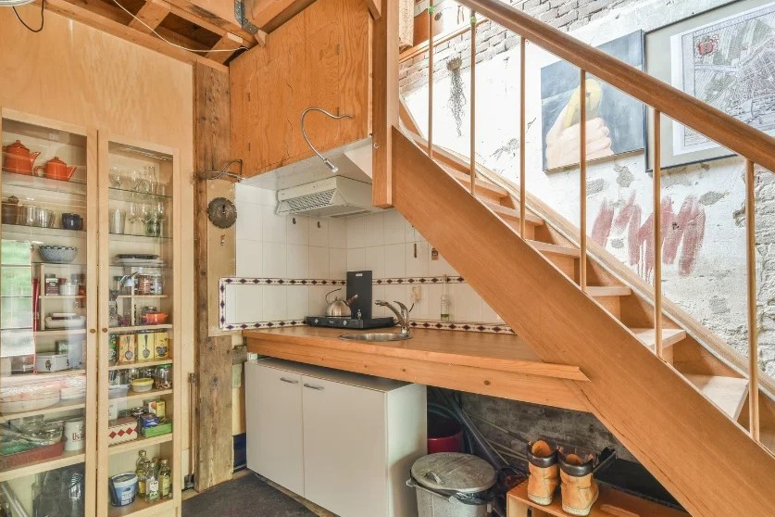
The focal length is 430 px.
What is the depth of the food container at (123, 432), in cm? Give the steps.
Endpoints: (108, 430), (138, 430)
Real size ~ 16.1 cm
Size in pixels = 138 - 108 = 30 px
Depth = focal length * real size / size in pixels = 430 * 16.1 / 30 = 230.8 cm
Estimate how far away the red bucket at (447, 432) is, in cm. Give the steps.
Endpoints: (431, 411), (431, 453)
Real size ~ 24.2 cm
Size in pixels = 453 - 411 = 42 px
Depth = focal length * real size / size in pixels = 430 * 24.2 / 42 = 247.8 cm
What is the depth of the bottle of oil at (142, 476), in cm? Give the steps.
Endpoints: (144, 449), (138, 497)
Real size ~ 27.2 cm
Size in pixels = sqrt((144 - 138)**2 + (497 - 449)**2) = 48 px
Depth = focal length * real size / size in pixels = 430 * 27.2 / 48 = 243.7 cm
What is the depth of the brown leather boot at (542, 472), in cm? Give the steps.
Endpoints: (542, 439), (543, 505)
Real size ~ 25.0 cm
Size in pixels = sqrt((543 - 542)**2 + (505 - 439)**2) = 66 px
Depth = focal length * real size / size in pixels = 430 * 25.0 / 66 = 162.9 cm
